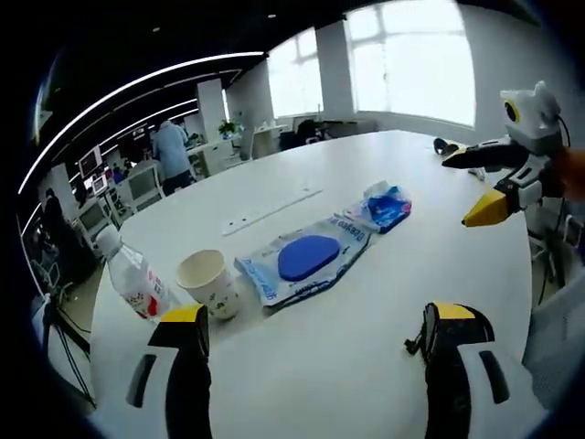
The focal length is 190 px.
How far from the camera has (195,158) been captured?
288.0cm

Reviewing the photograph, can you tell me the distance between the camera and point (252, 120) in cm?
468.5

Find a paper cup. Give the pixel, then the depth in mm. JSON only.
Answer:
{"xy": [209, 283], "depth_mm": 185}

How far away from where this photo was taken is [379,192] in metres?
0.396

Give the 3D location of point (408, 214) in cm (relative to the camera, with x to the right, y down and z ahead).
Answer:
(21.3, -2.4, 38.8)

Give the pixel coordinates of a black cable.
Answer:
(415, 344)

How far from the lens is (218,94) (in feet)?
13.597

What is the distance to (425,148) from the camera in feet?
3.053

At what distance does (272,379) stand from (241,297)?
0.133 meters

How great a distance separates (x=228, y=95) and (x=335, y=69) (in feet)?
15.646

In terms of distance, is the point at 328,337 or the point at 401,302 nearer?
the point at 328,337

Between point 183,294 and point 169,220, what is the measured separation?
36.8 centimetres

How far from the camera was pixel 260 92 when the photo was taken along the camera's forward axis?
3.941 meters

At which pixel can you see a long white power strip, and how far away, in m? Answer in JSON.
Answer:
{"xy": [270, 208], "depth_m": 0.482}

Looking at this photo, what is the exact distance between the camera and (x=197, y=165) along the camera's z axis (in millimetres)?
2930

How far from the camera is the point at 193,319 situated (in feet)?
0.258

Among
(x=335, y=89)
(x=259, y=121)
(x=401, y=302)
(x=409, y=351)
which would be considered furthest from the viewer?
(x=259, y=121)

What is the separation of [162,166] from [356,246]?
259.4 centimetres

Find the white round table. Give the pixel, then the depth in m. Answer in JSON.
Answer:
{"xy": [365, 302], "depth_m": 0.235}

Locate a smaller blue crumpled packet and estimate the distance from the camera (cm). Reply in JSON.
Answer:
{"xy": [388, 205], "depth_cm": 40.1}

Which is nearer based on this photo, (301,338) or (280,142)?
(301,338)

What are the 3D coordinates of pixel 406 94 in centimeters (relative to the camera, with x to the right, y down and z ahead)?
(118.1, -162.6, 178.7)

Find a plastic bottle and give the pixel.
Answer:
(134,279)
